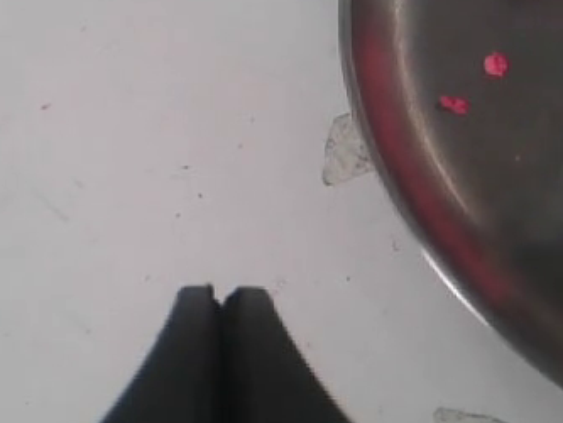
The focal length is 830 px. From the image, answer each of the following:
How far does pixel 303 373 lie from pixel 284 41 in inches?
7.46

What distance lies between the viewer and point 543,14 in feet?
0.84

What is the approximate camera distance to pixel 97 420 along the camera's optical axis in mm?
244

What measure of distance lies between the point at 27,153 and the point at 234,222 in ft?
0.24

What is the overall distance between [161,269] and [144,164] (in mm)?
35

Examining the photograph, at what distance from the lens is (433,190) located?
242 mm

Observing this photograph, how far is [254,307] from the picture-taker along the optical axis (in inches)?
4.33

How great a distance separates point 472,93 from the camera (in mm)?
252

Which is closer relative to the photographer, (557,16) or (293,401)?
(293,401)

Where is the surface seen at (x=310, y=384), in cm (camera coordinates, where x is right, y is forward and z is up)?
(0.3, 9.2, -1.8)

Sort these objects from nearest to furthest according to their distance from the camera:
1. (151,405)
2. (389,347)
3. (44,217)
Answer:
1. (151,405)
2. (389,347)
3. (44,217)

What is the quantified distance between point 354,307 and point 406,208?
3.2cm

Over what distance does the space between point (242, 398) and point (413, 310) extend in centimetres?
15.9

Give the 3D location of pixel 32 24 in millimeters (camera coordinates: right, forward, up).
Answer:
(-87, 282, 65)

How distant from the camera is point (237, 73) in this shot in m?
0.27

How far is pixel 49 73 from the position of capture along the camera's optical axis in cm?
27.6

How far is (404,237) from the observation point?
0.25 m

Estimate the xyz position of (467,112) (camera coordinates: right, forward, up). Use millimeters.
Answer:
(55, 251, 30)

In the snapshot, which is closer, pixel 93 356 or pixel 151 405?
pixel 151 405

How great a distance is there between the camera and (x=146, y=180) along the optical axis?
26.2 centimetres

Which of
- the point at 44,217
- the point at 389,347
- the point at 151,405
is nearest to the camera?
the point at 151,405

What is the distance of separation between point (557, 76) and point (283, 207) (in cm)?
8.9
